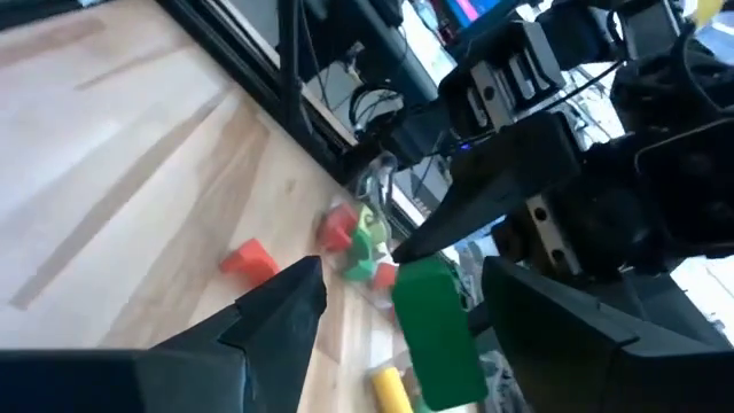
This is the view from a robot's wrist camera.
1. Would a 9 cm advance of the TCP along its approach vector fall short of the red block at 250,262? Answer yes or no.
Yes.
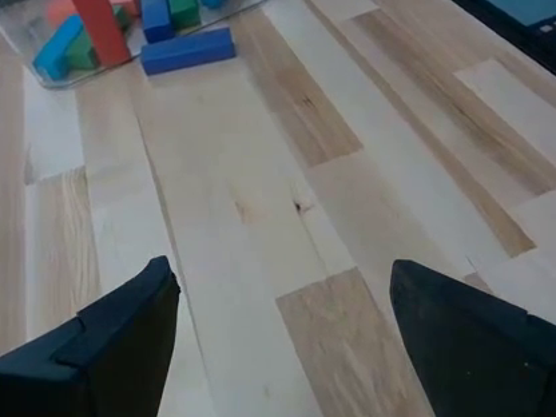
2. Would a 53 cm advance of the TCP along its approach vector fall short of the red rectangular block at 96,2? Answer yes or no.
No.
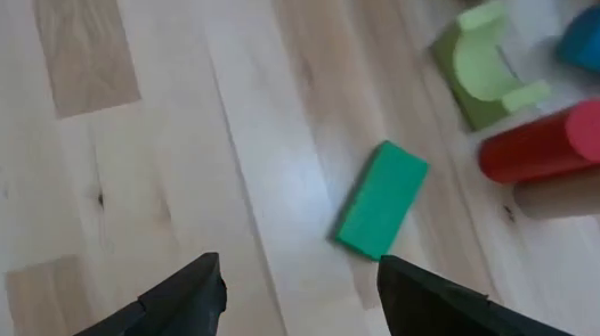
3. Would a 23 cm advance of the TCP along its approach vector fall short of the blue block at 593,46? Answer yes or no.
No.
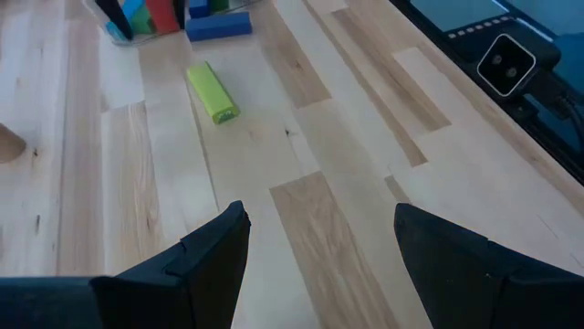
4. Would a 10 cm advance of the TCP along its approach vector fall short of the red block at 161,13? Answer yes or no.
Yes.
